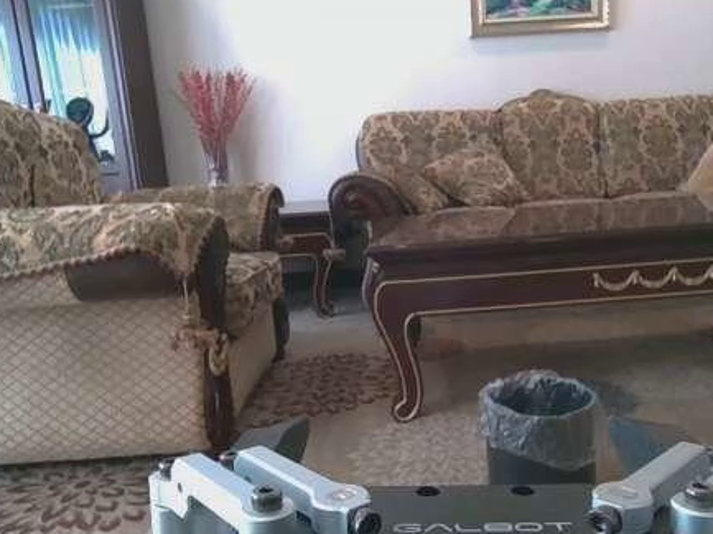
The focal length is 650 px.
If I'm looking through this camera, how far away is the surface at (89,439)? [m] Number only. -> 1.657
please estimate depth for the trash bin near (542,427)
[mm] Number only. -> 1123
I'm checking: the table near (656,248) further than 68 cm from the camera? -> yes
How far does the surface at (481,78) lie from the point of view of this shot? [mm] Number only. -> 3643
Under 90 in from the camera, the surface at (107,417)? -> yes
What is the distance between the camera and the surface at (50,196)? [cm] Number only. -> 201.1
